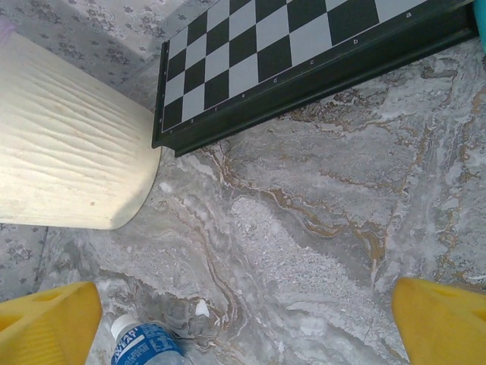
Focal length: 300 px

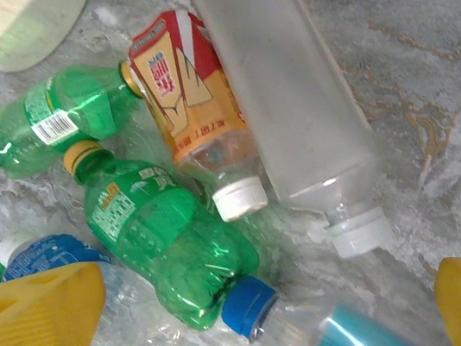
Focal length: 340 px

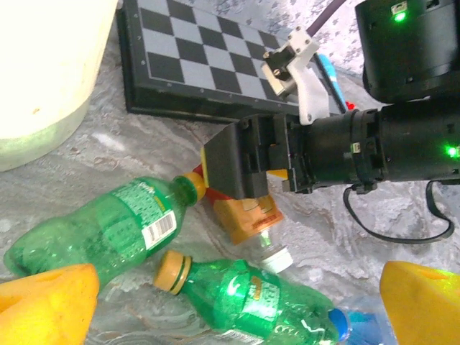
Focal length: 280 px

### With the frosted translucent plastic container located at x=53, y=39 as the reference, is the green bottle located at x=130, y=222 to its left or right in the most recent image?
Right.

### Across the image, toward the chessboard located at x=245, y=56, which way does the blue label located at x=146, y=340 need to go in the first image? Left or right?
Right.

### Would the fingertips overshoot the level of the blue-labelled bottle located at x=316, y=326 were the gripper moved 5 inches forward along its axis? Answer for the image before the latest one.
Yes.

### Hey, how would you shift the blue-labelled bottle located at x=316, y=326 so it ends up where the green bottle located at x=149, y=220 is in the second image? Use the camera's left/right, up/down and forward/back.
3.9 inches left, 2.6 inches up, 0.3 inches back.

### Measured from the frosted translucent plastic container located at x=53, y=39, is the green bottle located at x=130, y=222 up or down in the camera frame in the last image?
Down.

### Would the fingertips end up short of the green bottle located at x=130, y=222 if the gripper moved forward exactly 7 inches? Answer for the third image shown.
No.

